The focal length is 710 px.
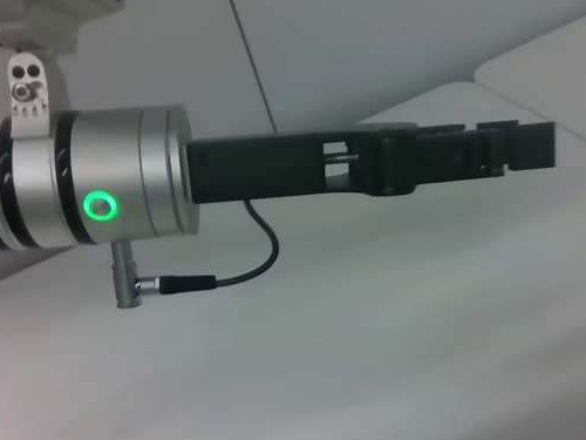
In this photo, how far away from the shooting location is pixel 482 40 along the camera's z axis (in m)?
0.70

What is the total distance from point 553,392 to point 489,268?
0.11 metres

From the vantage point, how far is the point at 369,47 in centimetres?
66.8

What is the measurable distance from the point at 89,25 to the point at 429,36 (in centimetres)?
30.9

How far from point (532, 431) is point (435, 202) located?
0.723ft

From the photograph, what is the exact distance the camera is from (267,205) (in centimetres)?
60.9

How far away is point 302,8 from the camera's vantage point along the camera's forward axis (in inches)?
24.76

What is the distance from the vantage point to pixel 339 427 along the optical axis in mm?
401

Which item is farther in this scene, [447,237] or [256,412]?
[447,237]

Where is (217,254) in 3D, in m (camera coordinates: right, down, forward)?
(-0.061, 0.027, 0.573)

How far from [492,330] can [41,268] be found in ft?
1.30

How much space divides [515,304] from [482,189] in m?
0.13

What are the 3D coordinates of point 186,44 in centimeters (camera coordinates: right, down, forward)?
(-9.0, -14.9, 61.3)

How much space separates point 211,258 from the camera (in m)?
0.57

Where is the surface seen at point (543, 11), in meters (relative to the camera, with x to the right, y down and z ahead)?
(0.246, -0.205, 0.706)

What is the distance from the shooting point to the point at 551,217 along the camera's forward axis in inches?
19.47

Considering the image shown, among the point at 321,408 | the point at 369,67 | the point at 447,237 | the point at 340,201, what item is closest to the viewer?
the point at 321,408

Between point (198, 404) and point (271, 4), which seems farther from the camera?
point (271, 4)

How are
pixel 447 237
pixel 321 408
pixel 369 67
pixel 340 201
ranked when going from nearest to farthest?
pixel 321 408 < pixel 447 237 < pixel 340 201 < pixel 369 67

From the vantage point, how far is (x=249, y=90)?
654 millimetres

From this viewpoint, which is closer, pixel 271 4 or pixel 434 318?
pixel 434 318

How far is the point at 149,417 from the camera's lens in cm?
44.9

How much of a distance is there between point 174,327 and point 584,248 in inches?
11.29
